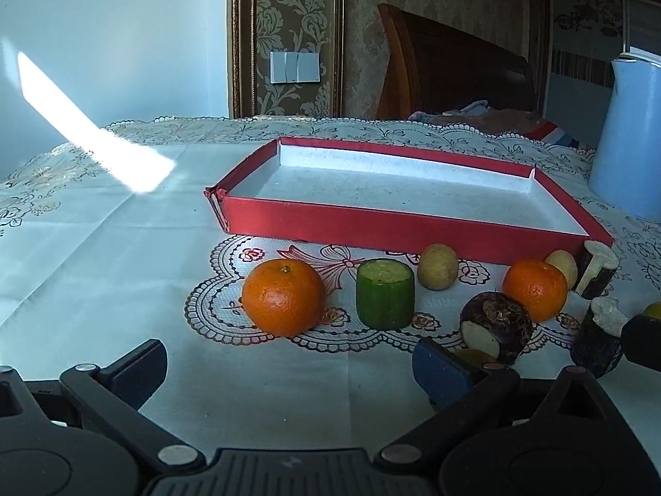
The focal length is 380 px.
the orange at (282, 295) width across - 41 mm
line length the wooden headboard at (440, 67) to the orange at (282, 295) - 1502 mm
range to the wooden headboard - 1321 mm
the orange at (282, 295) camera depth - 180 mm
